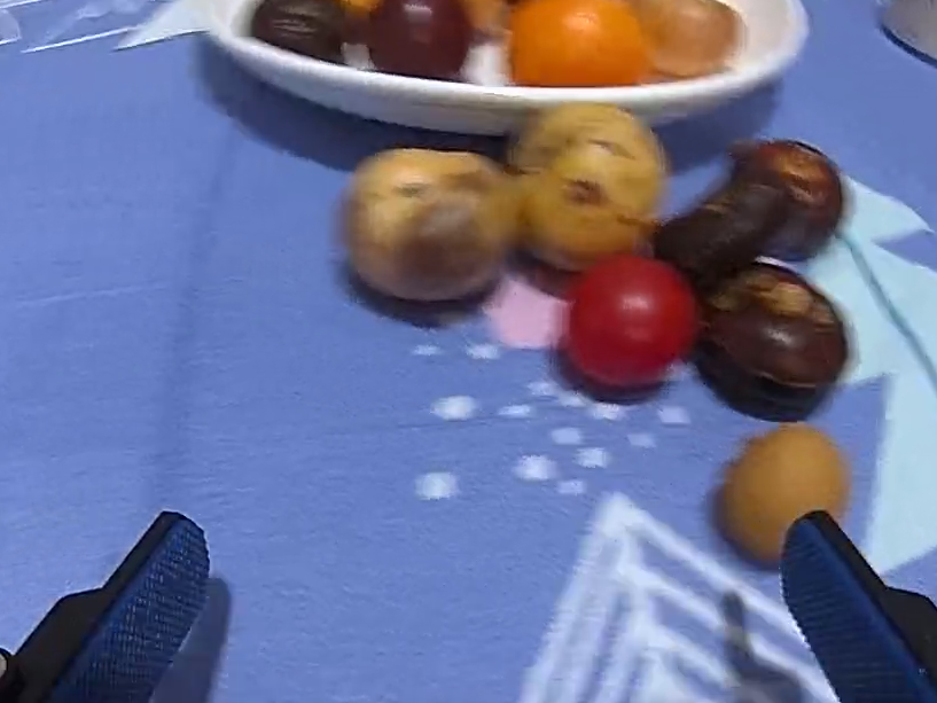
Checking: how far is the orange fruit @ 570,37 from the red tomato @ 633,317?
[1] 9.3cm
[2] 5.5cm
1
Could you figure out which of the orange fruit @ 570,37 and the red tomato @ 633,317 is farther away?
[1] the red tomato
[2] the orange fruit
2
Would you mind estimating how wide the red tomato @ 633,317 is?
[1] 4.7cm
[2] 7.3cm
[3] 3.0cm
3
